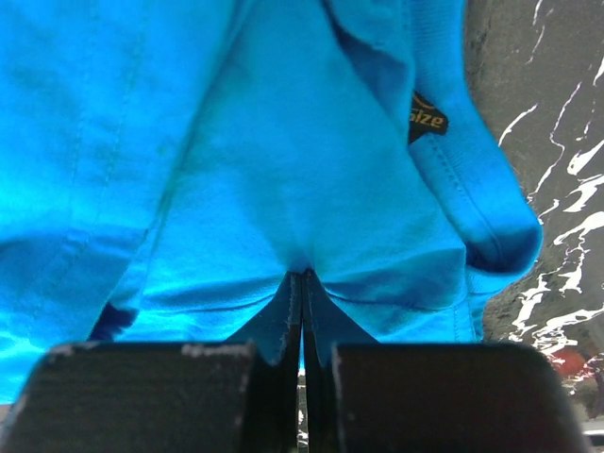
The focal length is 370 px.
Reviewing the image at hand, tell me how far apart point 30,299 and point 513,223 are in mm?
175

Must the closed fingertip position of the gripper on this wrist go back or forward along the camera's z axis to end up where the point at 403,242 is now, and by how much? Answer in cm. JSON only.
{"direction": "back", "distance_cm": 2.5}

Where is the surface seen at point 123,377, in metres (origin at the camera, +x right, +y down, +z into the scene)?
(-0.016, 0.013, 0.033)

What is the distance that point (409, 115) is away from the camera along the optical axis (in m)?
0.098

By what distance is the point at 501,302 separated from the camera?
0.176 meters

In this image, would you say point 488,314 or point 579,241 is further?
point 488,314

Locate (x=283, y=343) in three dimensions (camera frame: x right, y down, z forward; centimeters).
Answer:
(-0.5, 2.4, 7.8)

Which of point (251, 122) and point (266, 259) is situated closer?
point (251, 122)

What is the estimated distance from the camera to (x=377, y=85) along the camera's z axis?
9.3 centimetres

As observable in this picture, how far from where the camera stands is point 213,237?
125 millimetres

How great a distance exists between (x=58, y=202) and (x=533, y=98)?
142 millimetres

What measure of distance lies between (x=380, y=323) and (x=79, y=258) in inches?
4.54

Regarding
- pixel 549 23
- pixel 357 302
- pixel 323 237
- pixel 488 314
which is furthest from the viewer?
pixel 488 314

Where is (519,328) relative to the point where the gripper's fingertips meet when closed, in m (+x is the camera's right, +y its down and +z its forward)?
(0.116, 0.033, 0.046)

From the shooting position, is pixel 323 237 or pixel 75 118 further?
pixel 323 237

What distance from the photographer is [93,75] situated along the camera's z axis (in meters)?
0.090

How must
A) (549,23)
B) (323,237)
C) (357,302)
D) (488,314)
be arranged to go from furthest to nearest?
(488,314), (357,302), (323,237), (549,23)

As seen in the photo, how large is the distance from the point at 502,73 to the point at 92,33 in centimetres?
10.0

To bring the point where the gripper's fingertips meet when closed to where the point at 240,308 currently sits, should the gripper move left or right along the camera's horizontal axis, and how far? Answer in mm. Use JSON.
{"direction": "left", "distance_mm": 25}

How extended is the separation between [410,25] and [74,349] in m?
0.090

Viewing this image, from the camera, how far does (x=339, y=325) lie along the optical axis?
0.297 ft

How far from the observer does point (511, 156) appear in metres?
0.113

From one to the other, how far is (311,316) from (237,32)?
71 millimetres

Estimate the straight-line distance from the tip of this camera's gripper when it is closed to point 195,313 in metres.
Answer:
0.047

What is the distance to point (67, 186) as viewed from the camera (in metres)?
0.110

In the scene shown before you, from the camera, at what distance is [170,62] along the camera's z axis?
8.7 cm

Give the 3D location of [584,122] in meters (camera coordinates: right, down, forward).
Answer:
(0.080, -0.031, 0.105)
